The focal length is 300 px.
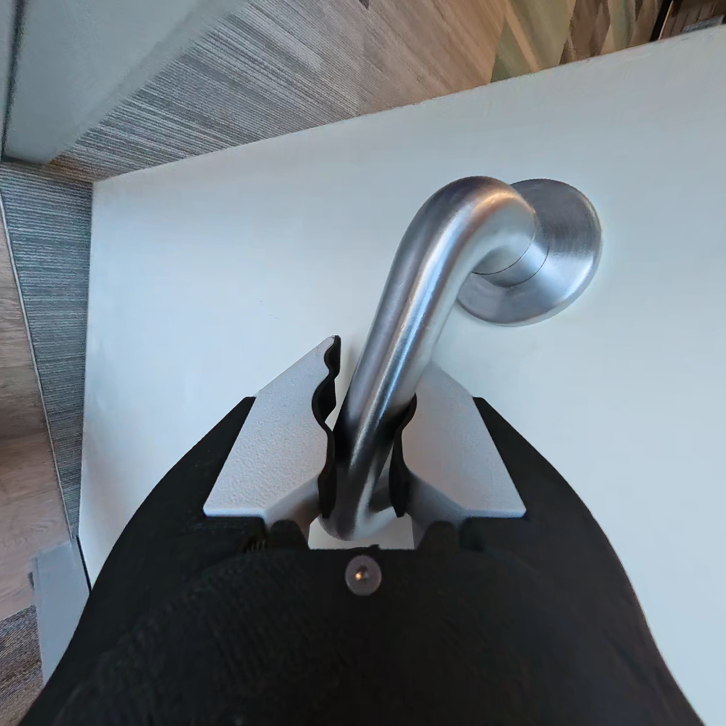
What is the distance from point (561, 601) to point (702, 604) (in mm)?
86

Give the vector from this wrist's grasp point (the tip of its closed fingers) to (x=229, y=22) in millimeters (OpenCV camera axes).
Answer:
(-321, -804, 580)

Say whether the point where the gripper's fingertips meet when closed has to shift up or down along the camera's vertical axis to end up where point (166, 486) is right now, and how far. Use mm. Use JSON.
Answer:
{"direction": "down", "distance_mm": 42}

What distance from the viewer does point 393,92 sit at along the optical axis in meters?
1.159

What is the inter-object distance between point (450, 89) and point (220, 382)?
175.8 centimetres

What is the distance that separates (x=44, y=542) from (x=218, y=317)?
971mm

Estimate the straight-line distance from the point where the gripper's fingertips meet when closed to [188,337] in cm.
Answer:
24.7

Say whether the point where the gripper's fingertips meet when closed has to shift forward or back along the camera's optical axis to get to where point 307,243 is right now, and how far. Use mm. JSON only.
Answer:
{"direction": "forward", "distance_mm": 31}

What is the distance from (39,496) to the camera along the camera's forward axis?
2.411 ft

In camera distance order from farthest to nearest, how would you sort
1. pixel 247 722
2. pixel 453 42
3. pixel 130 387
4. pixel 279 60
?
pixel 453 42
pixel 279 60
pixel 130 387
pixel 247 722

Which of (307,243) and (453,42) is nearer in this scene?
(307,243)

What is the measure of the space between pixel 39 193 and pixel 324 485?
880 millimetres

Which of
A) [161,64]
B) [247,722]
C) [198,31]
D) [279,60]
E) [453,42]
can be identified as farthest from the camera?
[453,42]

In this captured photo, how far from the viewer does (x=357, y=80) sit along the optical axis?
3.400ft

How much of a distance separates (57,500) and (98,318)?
53.7 cm

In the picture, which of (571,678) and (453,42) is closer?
(571,678)

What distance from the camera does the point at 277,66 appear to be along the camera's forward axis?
84.6 cm

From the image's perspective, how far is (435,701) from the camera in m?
0.038

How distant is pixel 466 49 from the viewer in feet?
4.510

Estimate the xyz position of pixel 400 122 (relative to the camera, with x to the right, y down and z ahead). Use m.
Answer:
(0.016, -0.106, 0.134)

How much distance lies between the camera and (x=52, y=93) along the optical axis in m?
0.207

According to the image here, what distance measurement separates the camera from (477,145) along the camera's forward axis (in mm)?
114

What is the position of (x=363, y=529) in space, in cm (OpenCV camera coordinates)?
(0.0, 5.8, 10.6)

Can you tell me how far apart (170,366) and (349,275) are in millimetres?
284

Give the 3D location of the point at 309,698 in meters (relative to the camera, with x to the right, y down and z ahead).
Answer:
(-0.007, 0.042, 0.038)

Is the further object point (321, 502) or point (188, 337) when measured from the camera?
point (188, 337)

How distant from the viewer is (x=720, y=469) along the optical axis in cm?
8.3
